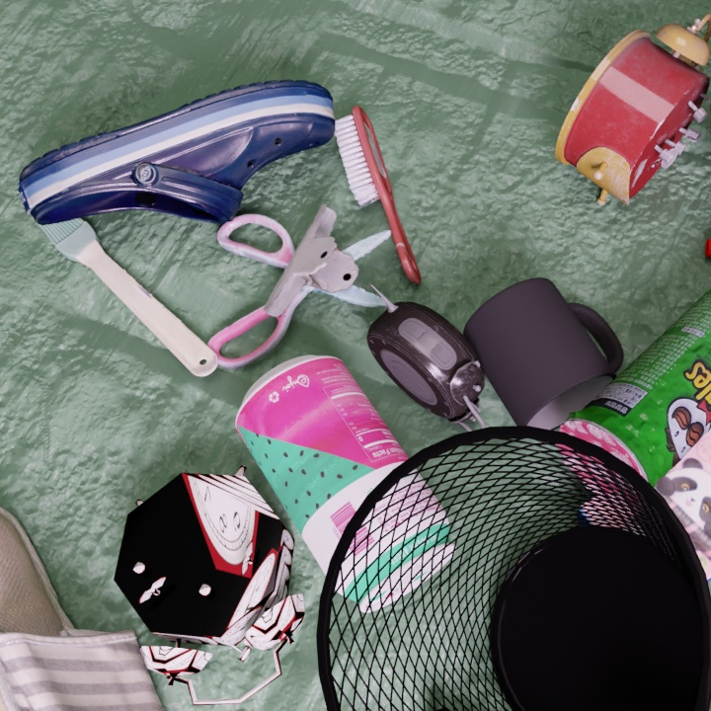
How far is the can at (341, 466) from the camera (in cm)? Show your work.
Edges: (273, 367), (416, 589)
Physical span ~ 18.0 cm
Span in the image = sqrt((416 - 273)**2 + (589 - 367)**2) = 264 px
Focal length ~ 910 px
Depth = focal length * physical span / span in the image = 910 * 18.0 / 264 = 62.0 cm
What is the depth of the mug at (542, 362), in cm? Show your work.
Edges: (507, 287), (585, 405)
Physical span ~ 10.4 cm
Span in the image = sqrt((585 - 507)**2 + (405 - 287)**2) = 141 px
Depth = focal length * physical span / span in the image = 910 * 10.4 / 141 = 67.1 cm
